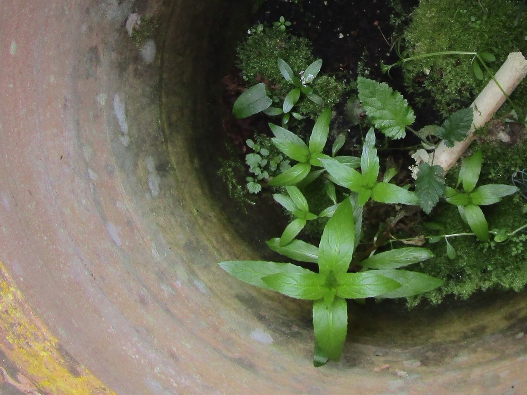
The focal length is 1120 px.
What's the depth of the green moss clump at pixel (x=505, y=133) in this frame? (in m) roughly 0.758 m
How far should the jaws open to grab the pale wooden stick? (in m) roughly 0.016 m
i need the depth for the pale wooden stick
(in m) roughly 0.750 m
Sanity check: how long is the pale wooden stick really? (in m) roughly 0.094 m
